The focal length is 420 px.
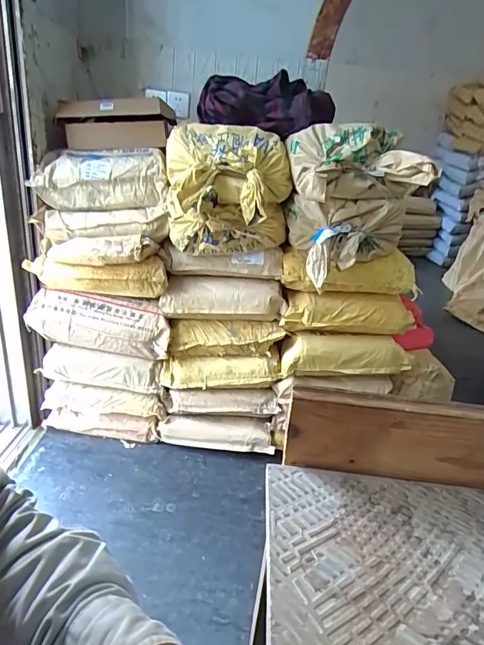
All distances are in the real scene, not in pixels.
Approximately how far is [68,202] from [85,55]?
59.8cm

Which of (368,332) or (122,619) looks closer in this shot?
(122,619)

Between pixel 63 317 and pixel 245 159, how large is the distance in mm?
737

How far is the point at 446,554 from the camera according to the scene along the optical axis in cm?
39.6

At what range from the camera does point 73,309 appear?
4.412ft

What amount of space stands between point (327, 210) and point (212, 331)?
528 millimetres

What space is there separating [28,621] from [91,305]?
1.172 metres

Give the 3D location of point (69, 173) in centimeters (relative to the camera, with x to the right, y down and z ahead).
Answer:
(-50.2, -43.3, 123.5)

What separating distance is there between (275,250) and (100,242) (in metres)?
0.524

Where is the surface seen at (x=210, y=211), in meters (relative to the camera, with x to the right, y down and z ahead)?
(-0.085, -0.300, 1.144)

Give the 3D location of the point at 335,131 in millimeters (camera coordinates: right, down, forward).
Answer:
(264, -540, 1200)

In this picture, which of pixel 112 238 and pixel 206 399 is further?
pixel 206 399

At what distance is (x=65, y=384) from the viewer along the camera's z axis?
1444mm

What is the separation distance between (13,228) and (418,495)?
1274 mm

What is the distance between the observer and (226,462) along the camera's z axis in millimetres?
1505

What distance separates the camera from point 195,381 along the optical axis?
1460 mm

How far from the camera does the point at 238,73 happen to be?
1.412 metres

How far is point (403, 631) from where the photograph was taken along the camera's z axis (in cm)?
32.9

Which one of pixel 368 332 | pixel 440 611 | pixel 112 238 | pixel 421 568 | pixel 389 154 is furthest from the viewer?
pixel 368 332

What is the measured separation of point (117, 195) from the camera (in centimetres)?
127.6

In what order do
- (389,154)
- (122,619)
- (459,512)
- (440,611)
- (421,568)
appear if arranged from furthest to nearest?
(389,154)
(459,512)
(421,568)
(440,611)
(122,619)

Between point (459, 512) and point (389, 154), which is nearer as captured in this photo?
point (459, 512)

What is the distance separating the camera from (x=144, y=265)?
4.215 feet
